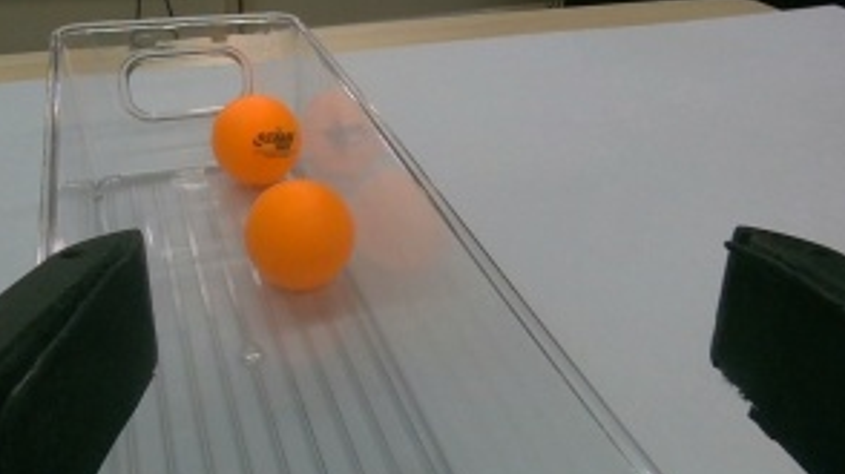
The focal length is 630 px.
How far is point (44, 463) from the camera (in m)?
0.065
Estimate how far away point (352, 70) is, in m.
0.404
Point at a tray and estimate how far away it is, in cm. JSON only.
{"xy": [372, 420], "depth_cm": 19.9}
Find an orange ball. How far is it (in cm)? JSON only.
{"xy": [300, 222], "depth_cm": 21.5}
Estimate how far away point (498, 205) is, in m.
0.297
